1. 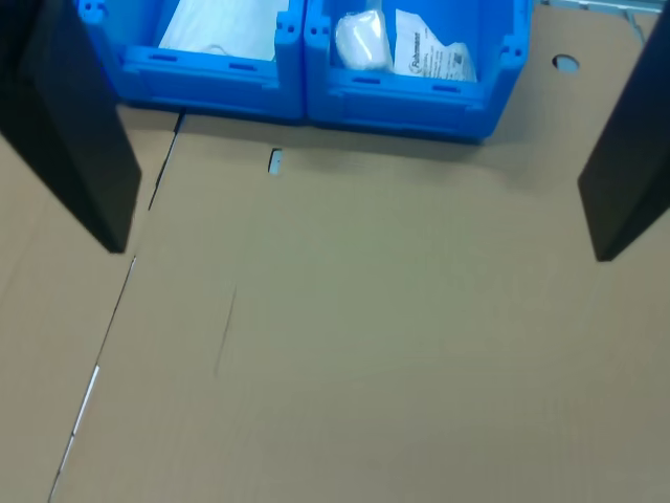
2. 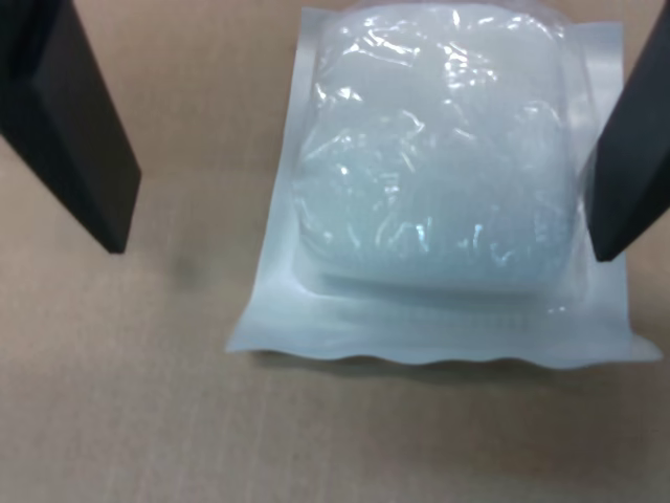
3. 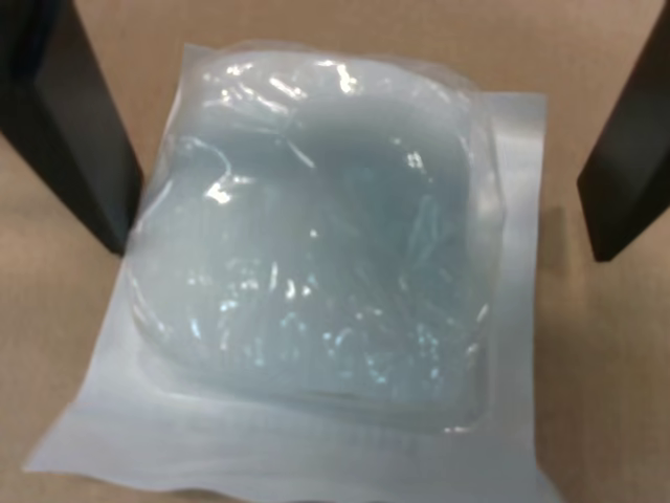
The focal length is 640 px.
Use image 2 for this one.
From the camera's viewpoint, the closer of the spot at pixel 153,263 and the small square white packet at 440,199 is the small square white packet at 440,199.
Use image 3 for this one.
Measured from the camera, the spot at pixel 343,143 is 9.5cm away.
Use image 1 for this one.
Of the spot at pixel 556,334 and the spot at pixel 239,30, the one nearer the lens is the spot at pixel 556,334.
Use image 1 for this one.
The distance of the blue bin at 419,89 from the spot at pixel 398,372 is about 20.8cm.
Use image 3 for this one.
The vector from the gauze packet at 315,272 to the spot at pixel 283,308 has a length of 0.7cm.
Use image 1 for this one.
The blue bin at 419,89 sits 47.8cm from the camera.
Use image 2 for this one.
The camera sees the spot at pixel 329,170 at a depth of 11.3cm.
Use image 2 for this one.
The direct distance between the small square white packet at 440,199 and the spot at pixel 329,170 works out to 2.0cm.
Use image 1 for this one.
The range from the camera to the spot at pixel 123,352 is 40.8cm.
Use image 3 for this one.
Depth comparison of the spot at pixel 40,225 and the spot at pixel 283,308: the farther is the spot at pixel 40,225.
